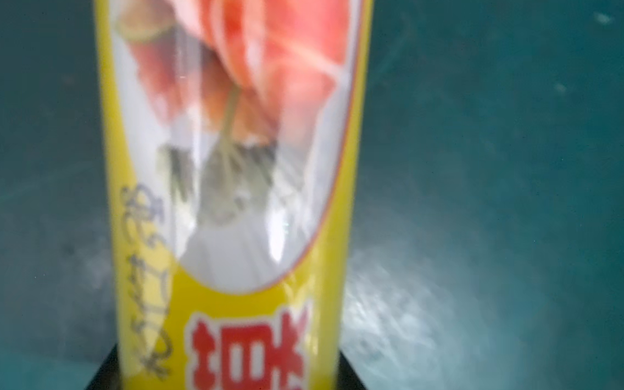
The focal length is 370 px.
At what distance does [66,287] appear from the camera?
8.3 cm

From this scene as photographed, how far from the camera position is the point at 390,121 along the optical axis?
0.087m

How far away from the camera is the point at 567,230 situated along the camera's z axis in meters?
0.108

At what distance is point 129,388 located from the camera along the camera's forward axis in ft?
0.210

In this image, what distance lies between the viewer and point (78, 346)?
0.089 meters

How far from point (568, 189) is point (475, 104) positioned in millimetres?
32

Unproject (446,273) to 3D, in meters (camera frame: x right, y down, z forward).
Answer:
(0.031, 0.017, 0.105)

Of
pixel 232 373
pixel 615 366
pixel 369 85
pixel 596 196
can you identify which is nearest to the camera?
pixel 232 373

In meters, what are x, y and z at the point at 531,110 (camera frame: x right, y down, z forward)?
(0.047, -0.018, 0.094)

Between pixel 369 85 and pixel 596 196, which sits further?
pixel 596 196

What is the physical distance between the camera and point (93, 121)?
7.1 centimetres

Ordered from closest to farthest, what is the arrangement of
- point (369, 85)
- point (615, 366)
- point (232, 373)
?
point (232, 373)
point (369, 85)
point (615, 366)

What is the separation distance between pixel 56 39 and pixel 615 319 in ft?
0.495

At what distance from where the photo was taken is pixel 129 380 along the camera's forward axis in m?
0.064

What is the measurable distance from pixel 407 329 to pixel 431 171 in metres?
0.040

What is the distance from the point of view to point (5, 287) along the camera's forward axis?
79 mm

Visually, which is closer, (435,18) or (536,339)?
(435,18)

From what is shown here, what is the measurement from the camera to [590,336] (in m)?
0.121

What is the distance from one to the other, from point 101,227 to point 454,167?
8.3 cm

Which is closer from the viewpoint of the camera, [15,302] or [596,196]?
[15,302]

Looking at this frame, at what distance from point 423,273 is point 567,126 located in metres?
0.045

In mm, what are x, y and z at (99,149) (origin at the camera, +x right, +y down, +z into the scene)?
(-47, -9, 73)

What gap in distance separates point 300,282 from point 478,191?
0.179 feet
